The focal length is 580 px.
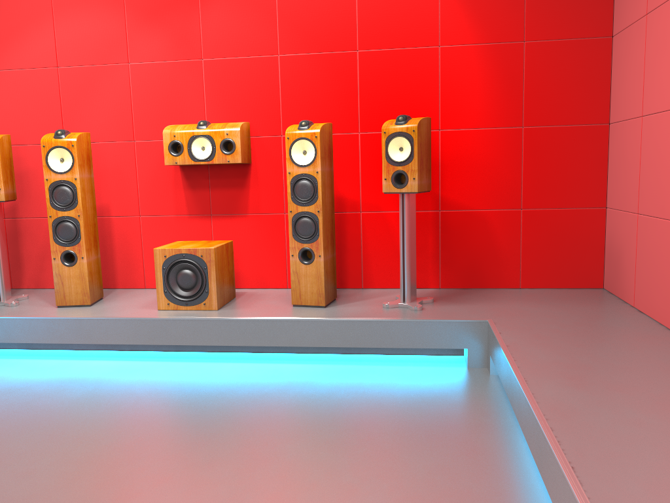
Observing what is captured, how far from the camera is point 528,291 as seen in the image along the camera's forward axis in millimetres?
3591

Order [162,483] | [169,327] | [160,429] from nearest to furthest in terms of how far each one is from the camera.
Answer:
1. [162,483]
2. [160,429]
3. [169,327]

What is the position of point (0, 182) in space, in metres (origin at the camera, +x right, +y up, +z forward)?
(-2.00, 0.41, 3.47)

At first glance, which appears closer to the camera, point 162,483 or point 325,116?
point 162,483

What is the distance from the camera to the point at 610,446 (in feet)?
5.21

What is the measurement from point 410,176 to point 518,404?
4.62ft

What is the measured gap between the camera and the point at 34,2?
382cm

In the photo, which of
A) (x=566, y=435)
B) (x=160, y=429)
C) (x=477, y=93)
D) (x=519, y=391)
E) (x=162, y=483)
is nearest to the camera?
(x=566, y=435)

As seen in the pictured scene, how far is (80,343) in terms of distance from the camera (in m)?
3.24

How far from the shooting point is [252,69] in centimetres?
369

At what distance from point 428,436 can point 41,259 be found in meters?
3.11

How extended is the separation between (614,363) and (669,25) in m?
1.59

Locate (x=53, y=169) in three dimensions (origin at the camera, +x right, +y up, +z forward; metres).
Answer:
(-1.64, 0.48, 3.37)

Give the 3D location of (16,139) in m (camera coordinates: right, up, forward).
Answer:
(-2.18, 0.77, 3.97)

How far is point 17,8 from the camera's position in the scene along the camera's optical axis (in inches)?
151

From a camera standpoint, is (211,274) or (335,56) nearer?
(211,274)

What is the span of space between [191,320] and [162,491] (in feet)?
4.37

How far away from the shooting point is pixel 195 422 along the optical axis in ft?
7.91

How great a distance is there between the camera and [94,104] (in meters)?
3.86

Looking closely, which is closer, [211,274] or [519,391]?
[519,391]

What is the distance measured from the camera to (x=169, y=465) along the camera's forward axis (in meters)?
2.06

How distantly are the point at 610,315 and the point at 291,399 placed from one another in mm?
1672

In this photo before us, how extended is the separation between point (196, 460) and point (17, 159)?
114 inches
